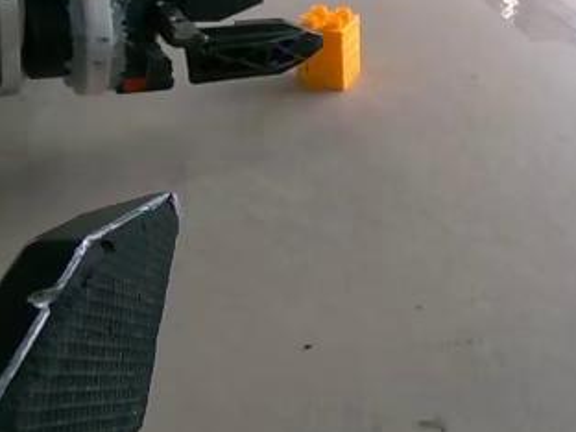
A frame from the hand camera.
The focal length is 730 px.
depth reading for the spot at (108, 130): 41.2 cm
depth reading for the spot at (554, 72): 42.9 cm
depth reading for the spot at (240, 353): 27.3 cm
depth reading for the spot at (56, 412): 7.1 cm
